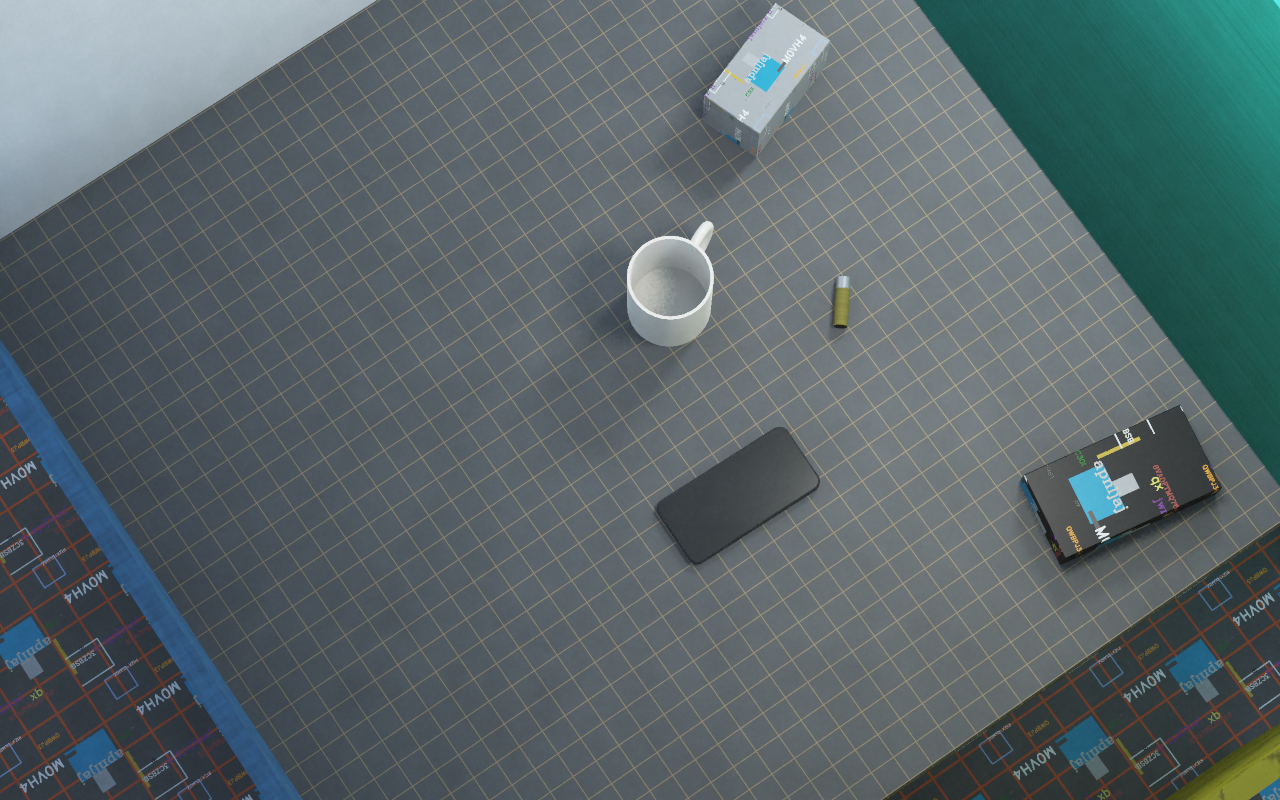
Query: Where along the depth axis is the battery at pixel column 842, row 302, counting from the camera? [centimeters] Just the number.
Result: 288
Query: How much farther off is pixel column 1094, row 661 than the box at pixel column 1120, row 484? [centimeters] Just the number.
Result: 88
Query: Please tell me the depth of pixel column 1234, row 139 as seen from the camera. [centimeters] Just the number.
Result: 310
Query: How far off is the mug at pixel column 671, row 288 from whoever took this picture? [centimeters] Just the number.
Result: 290
